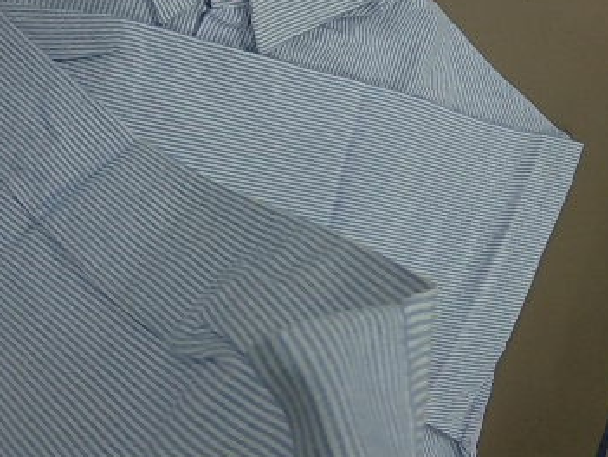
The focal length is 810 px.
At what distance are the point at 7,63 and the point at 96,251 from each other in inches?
4.05

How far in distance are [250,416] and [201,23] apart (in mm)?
253

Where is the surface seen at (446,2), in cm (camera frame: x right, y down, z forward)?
(9.0, -14.4, 50.3)

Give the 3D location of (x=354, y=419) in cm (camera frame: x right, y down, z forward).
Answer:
(1.1, 4.1, 17.5)

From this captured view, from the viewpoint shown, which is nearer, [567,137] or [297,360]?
[297,360]

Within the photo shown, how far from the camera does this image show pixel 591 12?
56.2 cm

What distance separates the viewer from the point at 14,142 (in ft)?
1.28

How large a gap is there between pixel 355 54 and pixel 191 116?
0.11m

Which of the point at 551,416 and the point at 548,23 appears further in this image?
the point at 551,416

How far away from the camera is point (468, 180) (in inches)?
20.71

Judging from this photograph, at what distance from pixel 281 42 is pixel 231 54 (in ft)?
0.10

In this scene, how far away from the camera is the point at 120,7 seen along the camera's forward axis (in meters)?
0.41

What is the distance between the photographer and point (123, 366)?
31.3cm

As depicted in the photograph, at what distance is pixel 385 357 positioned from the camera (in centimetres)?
18.9

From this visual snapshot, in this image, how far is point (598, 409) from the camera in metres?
0.61

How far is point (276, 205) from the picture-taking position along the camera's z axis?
0.46 m

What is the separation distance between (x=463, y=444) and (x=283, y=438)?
342 millimetres

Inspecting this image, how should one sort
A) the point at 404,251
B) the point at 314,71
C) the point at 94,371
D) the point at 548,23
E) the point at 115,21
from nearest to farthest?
1. the point at 94,371
2. the point at 115,21
3. the point at 314,71
4. the point at 404,251
5. the point at 548,23

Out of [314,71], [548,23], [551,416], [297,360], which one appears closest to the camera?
[297,360]

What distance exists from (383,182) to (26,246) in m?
0.21

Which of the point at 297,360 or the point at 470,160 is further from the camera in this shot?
the point at 470,160

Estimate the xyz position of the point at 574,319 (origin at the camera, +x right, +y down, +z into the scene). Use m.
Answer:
(0.196, 0.066, 0.586)

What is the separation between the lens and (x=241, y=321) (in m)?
0.28
